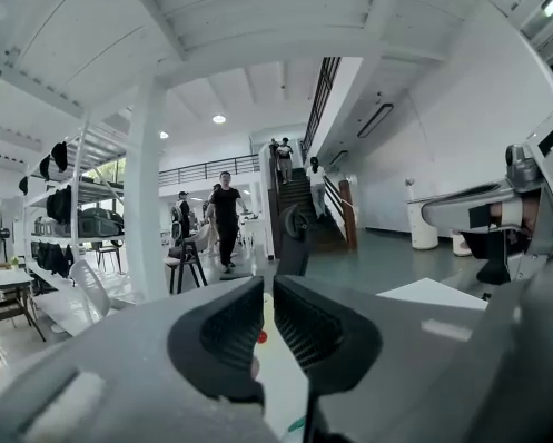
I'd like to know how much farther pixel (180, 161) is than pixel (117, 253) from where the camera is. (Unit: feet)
6.8
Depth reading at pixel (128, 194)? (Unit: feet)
3.6
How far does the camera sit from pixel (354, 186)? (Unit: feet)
13.6
